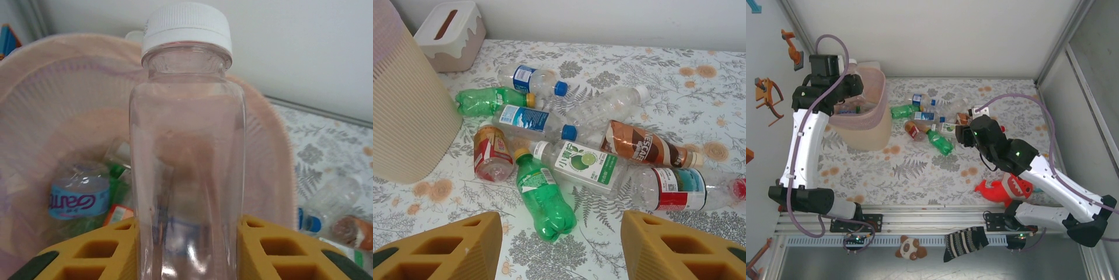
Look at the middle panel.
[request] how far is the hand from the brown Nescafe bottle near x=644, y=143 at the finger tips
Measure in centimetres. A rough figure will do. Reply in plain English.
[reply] The separation between the fingertips and the brown Nescafe bottle near x=644, y=143 measures 30 centimetres.
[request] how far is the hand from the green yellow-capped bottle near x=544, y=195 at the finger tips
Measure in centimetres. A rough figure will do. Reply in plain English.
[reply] The separation between the fingertips and the green yellow-capped bottle near x=544, y=195 measures 25 centimetres.
